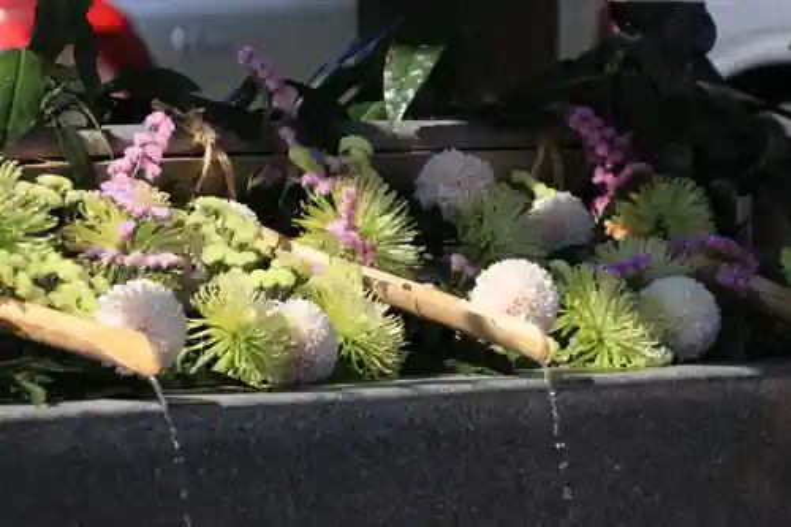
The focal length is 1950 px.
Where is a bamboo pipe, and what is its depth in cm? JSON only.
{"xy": [431, 304], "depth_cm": 133.6}
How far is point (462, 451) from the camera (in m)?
1.268
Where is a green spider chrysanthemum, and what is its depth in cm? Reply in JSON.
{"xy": [140, 242], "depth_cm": 133.4}
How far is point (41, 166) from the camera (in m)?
1.407
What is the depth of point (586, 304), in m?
1.384
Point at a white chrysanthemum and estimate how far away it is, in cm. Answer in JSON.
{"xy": [518, 291], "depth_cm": 135.0}
